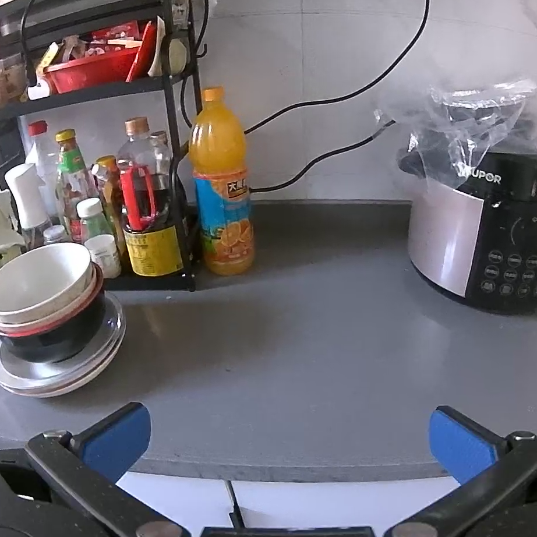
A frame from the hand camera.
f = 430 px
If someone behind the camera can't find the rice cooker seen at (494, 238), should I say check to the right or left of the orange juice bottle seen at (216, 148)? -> right
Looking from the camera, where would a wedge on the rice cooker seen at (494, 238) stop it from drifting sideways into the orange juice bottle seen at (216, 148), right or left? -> left
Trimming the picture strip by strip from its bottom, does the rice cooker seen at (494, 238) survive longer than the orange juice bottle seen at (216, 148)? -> no
